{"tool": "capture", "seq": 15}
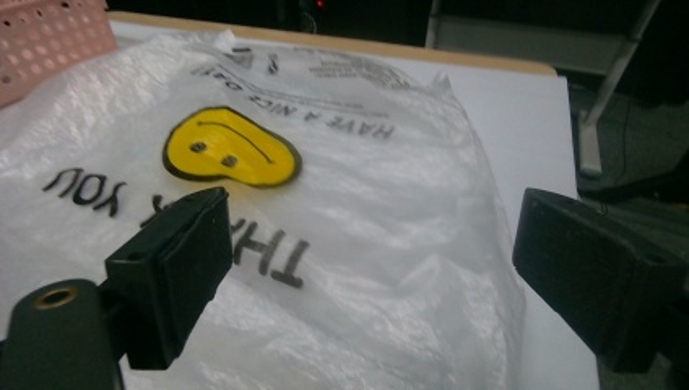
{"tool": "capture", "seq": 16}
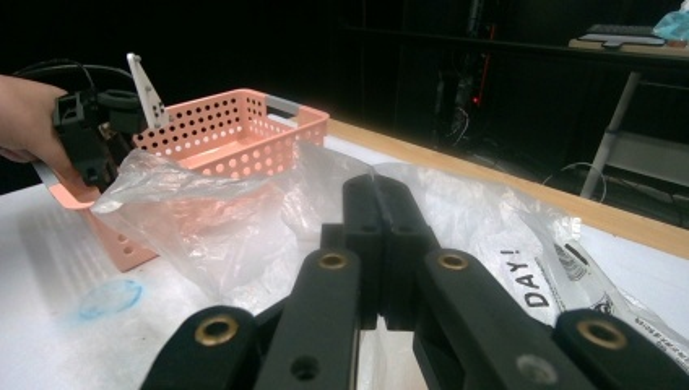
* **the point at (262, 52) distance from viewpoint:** 1.259 m.
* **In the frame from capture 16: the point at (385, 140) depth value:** 0.614 m.
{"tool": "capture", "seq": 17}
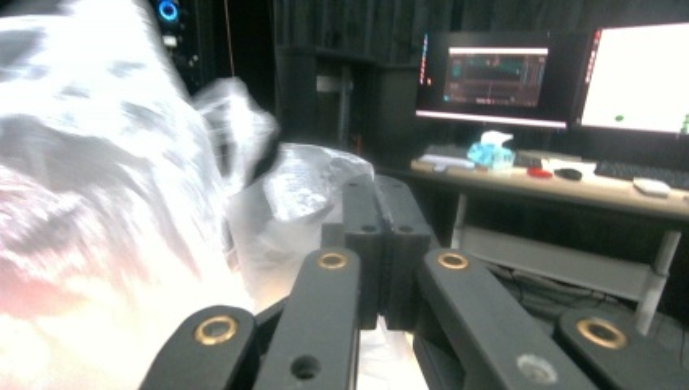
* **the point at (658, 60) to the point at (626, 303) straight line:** 0.984 m.
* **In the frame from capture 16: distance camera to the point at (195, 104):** 0.519 m.
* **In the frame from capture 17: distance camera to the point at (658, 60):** 1.139 m.
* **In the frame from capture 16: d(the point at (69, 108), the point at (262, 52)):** 1.030 m.
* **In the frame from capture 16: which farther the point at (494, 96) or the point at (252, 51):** The point at (494, 96).
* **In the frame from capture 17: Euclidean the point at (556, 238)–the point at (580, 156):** 0.363 m.
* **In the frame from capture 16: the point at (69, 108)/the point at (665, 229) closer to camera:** The point at (69, 108).
